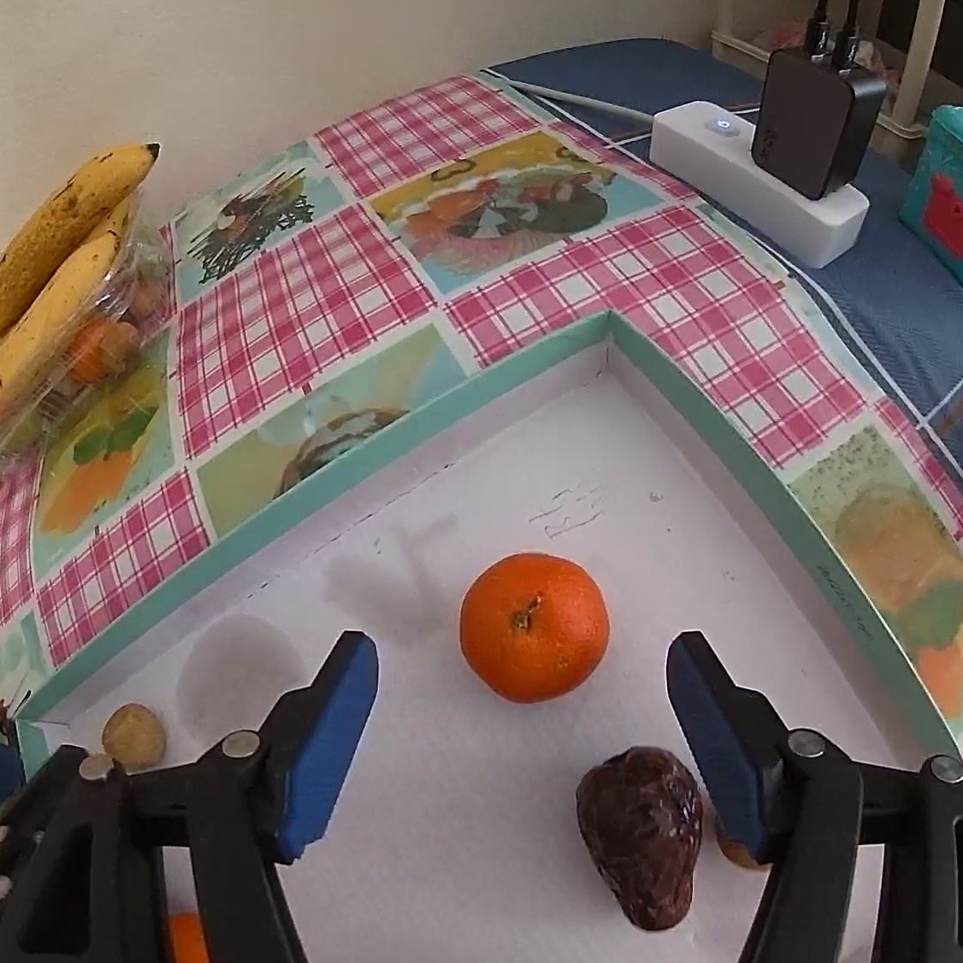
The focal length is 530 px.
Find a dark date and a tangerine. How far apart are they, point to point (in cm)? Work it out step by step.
Dark date: pixel (641, 836), depth ≈ 10.2 cm
Tangerine: pixel (534, 627), depth ≈ 12.1 cm
Difference in the image plane ≈ 5.5 cm
Depth difference = 12.1 − 10.2 = 1.9 cm
Distance = √(difference in the image plane² + depth difference²) = √(5.5² + 1.9²) = 5.8 cm
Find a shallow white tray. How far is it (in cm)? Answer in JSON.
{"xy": [709, 439], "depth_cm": 15.0}
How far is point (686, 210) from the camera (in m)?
0.202
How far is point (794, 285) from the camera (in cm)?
18.4
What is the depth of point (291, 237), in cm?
24.6
